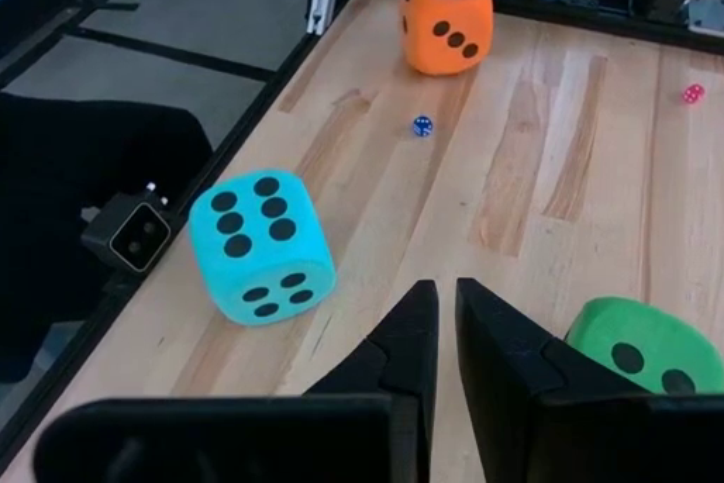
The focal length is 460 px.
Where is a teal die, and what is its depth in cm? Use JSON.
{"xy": [259, 241], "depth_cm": 28.6}
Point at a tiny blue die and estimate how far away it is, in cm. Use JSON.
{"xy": [421, 126], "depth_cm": 43.8}
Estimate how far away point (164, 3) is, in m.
2.08
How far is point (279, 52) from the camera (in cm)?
186.4
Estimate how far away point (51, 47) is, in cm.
190.3
